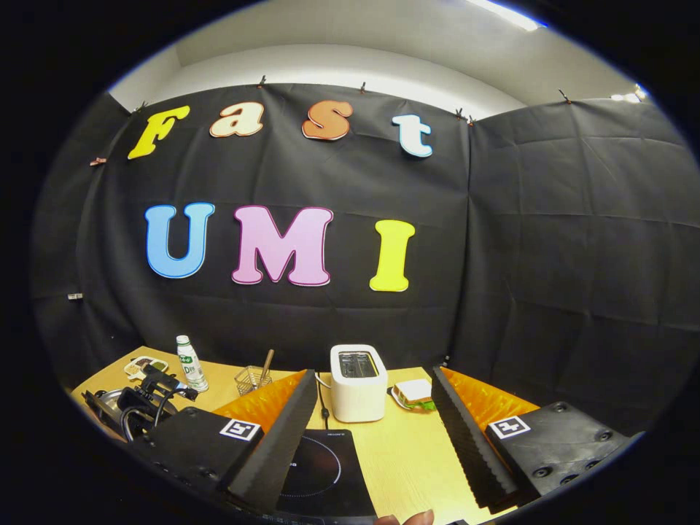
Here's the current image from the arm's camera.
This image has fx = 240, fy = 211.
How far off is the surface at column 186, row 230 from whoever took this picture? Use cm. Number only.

75.8

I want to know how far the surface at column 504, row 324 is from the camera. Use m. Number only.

0.789

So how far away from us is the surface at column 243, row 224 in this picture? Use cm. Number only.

85.0

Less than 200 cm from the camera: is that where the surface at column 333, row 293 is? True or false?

true

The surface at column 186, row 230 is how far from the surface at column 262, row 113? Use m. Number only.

0.691

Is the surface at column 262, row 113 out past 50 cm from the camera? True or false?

true

